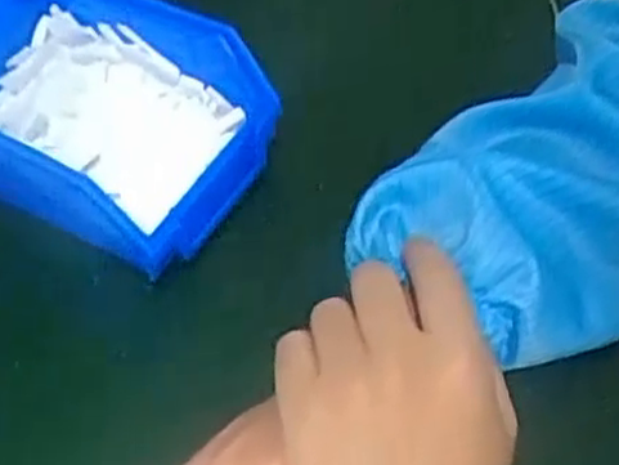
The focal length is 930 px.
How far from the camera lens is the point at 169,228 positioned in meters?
0.41

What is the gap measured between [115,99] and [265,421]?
0.19 meters

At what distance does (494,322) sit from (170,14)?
208 mm

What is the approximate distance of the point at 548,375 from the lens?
0.39 metres

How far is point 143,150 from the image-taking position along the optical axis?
443mm

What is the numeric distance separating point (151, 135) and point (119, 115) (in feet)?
0.06

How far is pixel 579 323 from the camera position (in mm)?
378

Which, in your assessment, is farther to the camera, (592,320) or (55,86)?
(55,86)

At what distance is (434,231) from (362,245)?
3.6cm

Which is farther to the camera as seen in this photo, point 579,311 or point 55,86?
point 55,86

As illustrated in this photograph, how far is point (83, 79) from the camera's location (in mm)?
457

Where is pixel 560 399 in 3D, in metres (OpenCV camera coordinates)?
(0.105, 0.070, 0.385)

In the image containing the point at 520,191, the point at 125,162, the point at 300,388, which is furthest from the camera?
the point at 125,162

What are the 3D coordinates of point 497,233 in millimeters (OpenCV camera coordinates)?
(72, 1, 361)

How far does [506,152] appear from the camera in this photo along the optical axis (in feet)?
1.27

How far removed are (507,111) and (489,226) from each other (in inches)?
2.78

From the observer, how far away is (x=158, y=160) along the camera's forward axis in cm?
44.4

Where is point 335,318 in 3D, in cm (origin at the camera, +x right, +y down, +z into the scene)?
(0.9, 3.1, 33.6)

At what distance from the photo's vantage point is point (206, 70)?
1.491 feet

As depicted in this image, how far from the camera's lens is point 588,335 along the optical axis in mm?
383

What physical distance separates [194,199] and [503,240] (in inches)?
5.58

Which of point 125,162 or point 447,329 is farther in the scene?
point 125,162

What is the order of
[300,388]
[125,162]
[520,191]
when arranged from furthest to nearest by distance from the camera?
[125,162]
[520,191]
[300,388]
